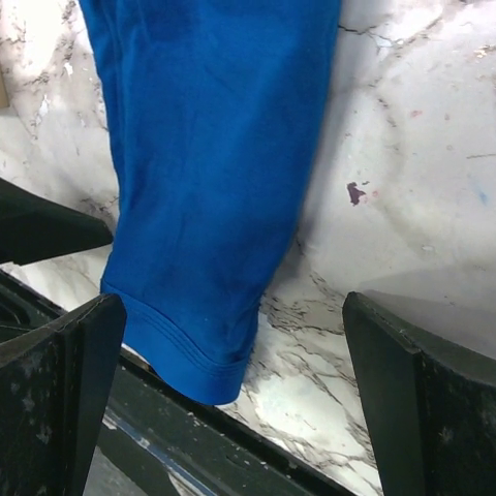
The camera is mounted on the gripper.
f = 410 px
> Current distance from fingertips to the blue cloth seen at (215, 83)? A rough figure will do. Tell me briefly.
About 8 centimeters from the blue cloth.
